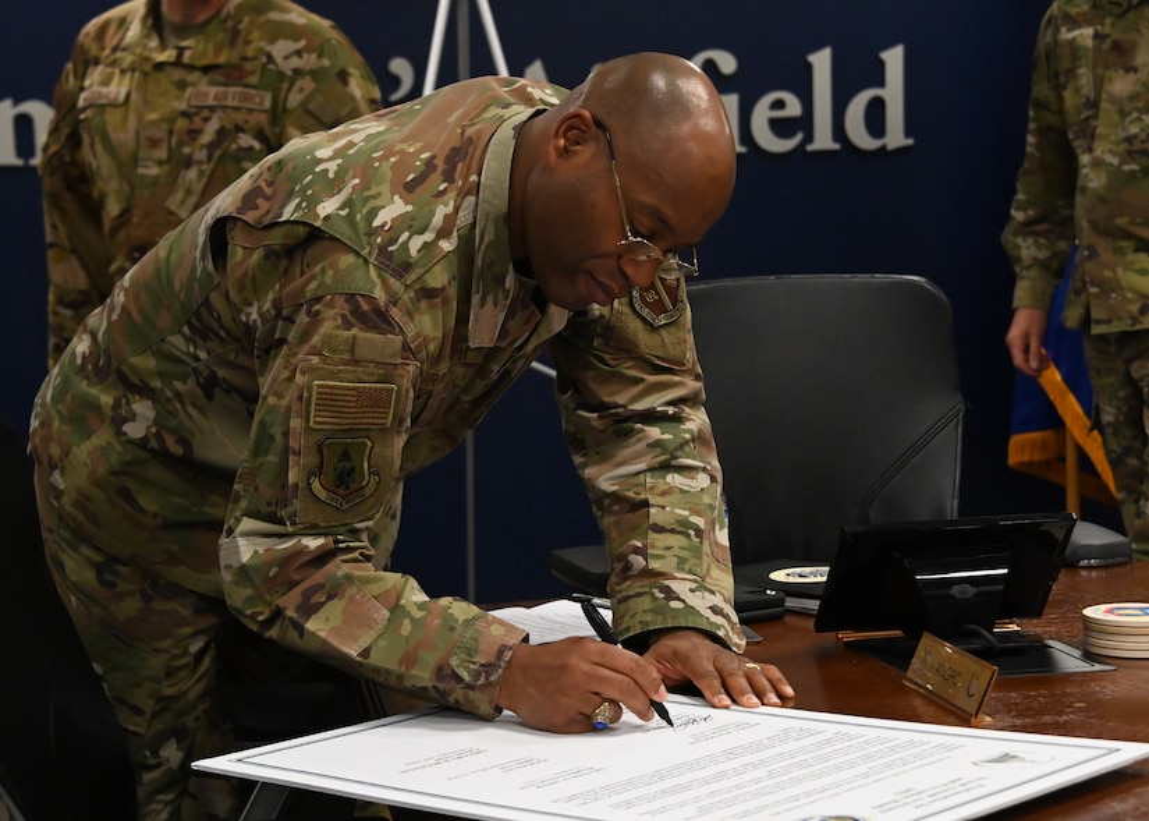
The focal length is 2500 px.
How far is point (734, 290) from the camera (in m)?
3.615
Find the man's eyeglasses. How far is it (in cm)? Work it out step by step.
Location: (638, 246)
Endpoints: (593, 117), (658, 266)
Span in the image = √((658 − 593)² + (266 − 117)²) = 163 px
True span ≈ 15.6 cm
Depth = focal length × true span / span in the image = 2500 × 15.6 / 163 = 239.3 cm
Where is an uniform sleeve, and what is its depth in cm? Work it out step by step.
Location: (343, 494)
Endpoints: (238, 226), (393, 686)
Span in the image = √((393 − 238)² + (686 − 226)²) = 485 px
True span ≈ 45.1 cm
Depth = focal length × true span / span in the image = 2500 × 45.1 / 485 = 232.5 cm
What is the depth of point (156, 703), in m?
2.773
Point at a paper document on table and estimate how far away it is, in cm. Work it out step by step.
Location: (549, 620)
Endpoints: (490, 611), (607, 620)
Span in the image = √((607 − 490)² + (620 − 611)²) = 117 px
True span ≈ 12.9 cm
Depth = focal length × true span / span in the image = 2500 × 12.9 / 117 = 275.6 cm
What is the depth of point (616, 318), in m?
2.674
